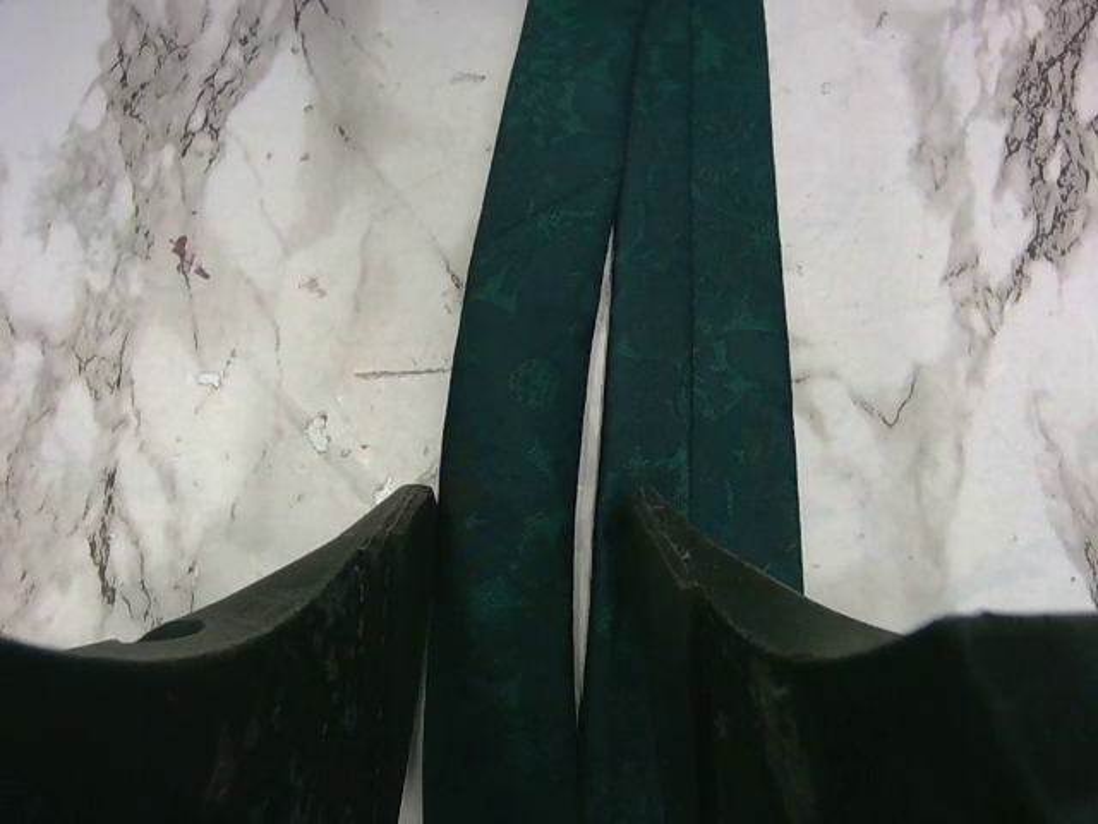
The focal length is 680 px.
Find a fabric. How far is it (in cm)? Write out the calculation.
Pixel: (635, 129)
Edges: (449, 404), (790, 421)
Size in the image = √((790 - 449)² + (421 - 404)²) = 341 px
True size ≈ 8.0 cm
Distance = focal length × true size / size in the image = 680 × 8.0 / 341 = 16.0 cm
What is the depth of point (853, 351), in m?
0.163
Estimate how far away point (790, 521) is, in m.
0.152
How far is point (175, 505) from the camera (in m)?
0.154
